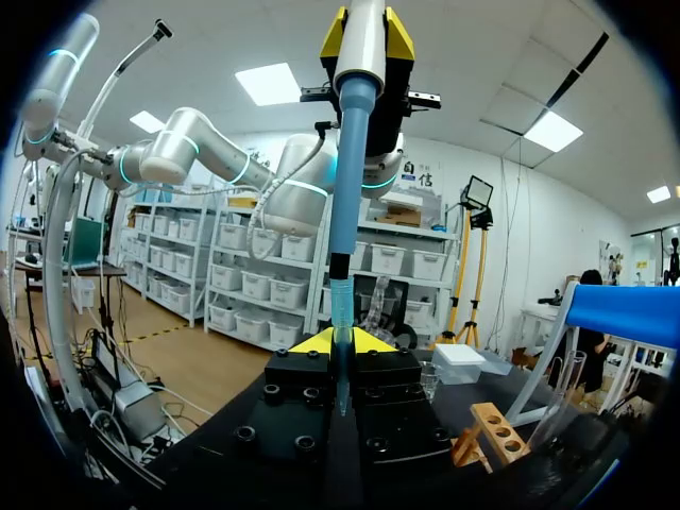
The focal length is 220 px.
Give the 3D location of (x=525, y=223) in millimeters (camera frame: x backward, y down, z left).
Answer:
(-2135, -309, -2281)

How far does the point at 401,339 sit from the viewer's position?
1509mm

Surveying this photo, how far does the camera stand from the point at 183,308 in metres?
2.003

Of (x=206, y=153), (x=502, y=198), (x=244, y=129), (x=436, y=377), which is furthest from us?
(x=244, y=129)

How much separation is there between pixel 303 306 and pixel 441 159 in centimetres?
222.4

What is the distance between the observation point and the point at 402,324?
1499 millimetres

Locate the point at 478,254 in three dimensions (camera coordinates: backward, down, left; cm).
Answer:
(-215.4, 6.9, -147.7)

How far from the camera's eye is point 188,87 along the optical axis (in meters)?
1.607

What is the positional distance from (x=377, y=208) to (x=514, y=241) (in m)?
1.749

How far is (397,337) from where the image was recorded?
1532mm

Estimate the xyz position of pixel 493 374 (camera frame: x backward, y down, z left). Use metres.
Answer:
(-0.439, 0.346, -0.408)

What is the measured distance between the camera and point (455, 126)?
200.2cm

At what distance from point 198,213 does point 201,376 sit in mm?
2132

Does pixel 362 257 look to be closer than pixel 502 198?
Yes

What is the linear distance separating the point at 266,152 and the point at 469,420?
3130 mm

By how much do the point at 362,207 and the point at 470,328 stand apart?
1455mm

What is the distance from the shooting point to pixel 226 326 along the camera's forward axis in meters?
1.920

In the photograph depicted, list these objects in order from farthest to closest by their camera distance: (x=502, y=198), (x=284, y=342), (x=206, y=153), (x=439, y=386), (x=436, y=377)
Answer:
(x=502, y=198), (x=284, y=342), (x=206, y=153), (x=439, y=386), (x=436, y=377)

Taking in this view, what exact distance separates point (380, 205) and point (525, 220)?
193.0 cm

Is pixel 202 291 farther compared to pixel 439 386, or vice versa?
pixel 202 291

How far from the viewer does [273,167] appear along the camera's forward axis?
2.608 meters

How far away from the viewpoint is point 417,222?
2.022m

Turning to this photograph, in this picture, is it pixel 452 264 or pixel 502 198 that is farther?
pixel 502 198
